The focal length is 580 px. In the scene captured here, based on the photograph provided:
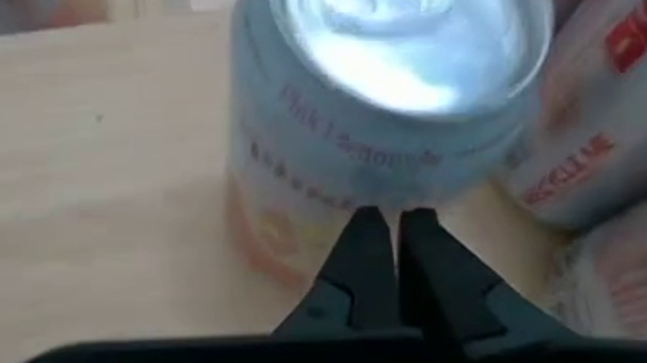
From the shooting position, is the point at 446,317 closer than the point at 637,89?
Yes

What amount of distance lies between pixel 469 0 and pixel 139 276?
0.140 meters

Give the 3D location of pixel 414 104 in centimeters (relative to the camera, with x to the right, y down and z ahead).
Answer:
(1.6, -1.4, 10.1)

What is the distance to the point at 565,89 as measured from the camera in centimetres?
17.4

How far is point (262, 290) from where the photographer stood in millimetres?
200

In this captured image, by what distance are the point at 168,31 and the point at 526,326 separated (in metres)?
0.200

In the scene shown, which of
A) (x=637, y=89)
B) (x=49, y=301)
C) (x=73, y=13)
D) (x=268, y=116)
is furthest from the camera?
(x=73, y=13)

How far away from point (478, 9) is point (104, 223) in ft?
0.478

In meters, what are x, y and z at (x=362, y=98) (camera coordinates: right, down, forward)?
(0.007, -0.014, 0.099)

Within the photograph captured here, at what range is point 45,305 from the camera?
187 millimetres

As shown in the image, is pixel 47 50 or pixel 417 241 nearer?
pixel 417 241

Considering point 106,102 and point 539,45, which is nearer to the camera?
point 539,45

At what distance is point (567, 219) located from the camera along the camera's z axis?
207 millimetres

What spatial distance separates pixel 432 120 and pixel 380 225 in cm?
2.1

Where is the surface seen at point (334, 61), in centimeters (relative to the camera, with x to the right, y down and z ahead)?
(0.2, -2.1, 10.1)

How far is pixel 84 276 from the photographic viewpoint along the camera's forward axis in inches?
7.57

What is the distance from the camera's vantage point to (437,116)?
10.1cm

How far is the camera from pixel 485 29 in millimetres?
109

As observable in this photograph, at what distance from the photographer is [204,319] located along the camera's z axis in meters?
0.193

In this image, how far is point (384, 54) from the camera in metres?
0.104

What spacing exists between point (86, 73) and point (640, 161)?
19.3 centimetres

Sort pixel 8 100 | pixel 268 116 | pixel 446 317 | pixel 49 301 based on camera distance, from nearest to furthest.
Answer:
1. pixel 446 317
2. pixel 268 116
3. pixel 49 301
4. pixel 8 100
